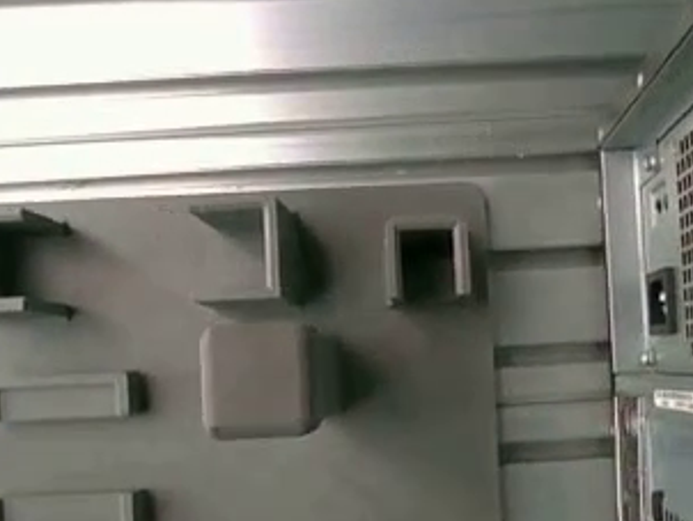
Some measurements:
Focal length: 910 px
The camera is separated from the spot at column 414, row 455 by 0.363 meters.
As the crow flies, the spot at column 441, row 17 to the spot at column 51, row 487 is 0.250 meters.
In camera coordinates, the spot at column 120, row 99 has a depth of 0.398 meters.
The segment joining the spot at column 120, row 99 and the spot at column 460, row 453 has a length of 0.203 meters.
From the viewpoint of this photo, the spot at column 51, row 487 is 0.374 meters away.
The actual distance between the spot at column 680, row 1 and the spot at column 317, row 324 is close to 0.204 meters.
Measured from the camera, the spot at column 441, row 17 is 0.388 meters away.
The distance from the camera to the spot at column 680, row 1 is 0.379 meters.
